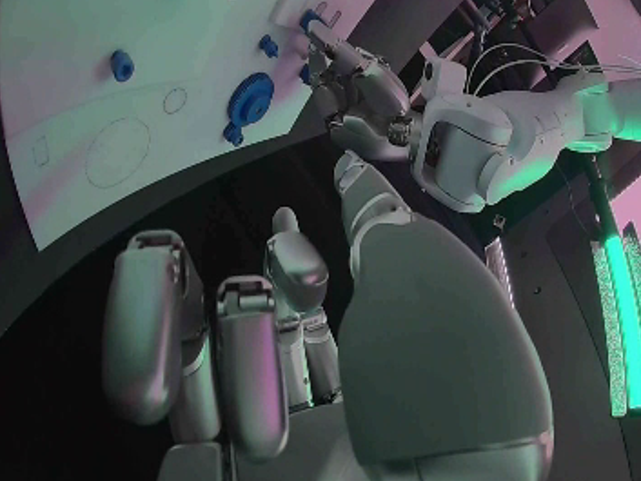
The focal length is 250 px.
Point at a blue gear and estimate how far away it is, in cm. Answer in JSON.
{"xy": [253, 95], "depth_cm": 24.1}
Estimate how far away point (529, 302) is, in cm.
166.9
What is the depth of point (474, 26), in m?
1.158
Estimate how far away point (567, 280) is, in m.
1.487
